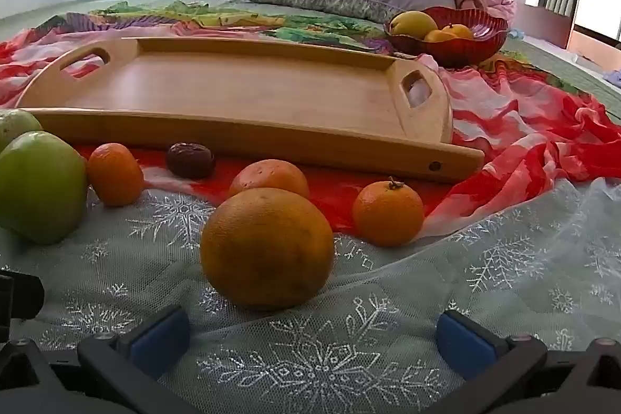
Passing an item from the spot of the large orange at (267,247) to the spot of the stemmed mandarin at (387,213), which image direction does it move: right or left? right
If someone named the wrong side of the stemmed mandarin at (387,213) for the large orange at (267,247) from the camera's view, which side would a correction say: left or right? left
